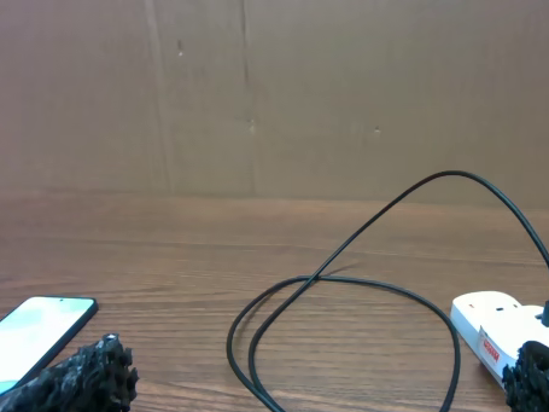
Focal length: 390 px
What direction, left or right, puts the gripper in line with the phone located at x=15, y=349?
It's left for the phone located at x=15, y=349.
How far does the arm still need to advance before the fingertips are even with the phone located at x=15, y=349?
The phone located at x=15, y=349 is 18 cm ahead.
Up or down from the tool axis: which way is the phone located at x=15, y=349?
The gripper should go down.
